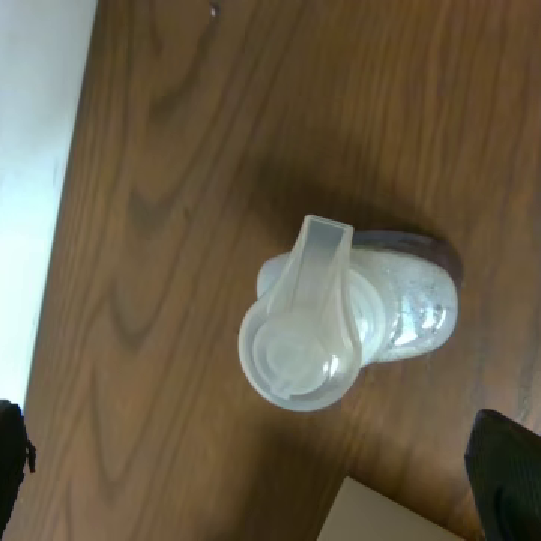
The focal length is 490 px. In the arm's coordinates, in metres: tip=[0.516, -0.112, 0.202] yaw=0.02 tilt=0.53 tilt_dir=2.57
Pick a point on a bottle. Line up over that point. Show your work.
Bottle: at (386, 316)
Where the gripper would land: (309, 375)
Error right in the image ~ 0.012 m
Error up in the image ~ 0.008 m
Image right, in the arm's axes = (cos(yaw), sin(yaw)) = (cos(0.02), sin(0.02)) = (1.000, 0.020)
Image up, in the arm's axes = (-sin(yaw), cos(yaw)) = (-0.020, 1.000)
Move = error right * image right + error up * image up = 0.012 * (1.000, 0.020) + 0.008 * (-0.020, 1.000) = (0.012, 0.008) m
New position = tip + move = (0.516, -0.112) + (0.012, 0.008) = (0.528, -0.104) m
Distance to move = sqrt(0.012**2 + 0.008**2) = 0.014 m
Already lined up (within 0.02 m)? 0.014 < 0.02, so yes
